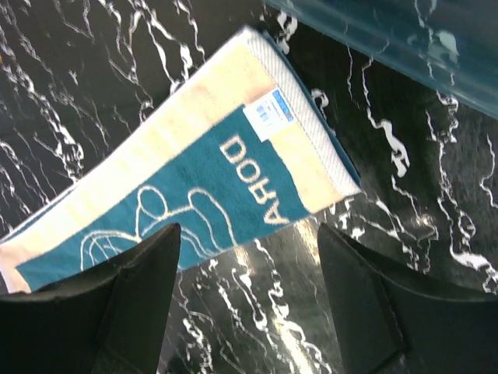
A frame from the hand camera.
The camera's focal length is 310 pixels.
Is the white label at (268, 114) slimmer than 9 cm? -> Yes
Considering the location of the towel at (237, 157), what displacement along the camera's left/right, up/down and forward/back would the white label at (268, 114) need to reach it? A rough figure will do. -> 3 cm left / 4 cm down / 3 cm forward
